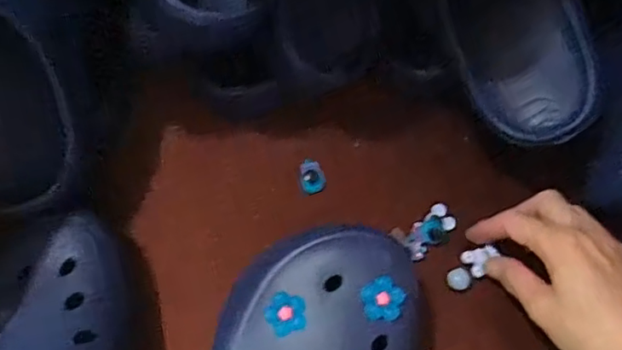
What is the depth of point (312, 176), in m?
0.444
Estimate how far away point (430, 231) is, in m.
0.426
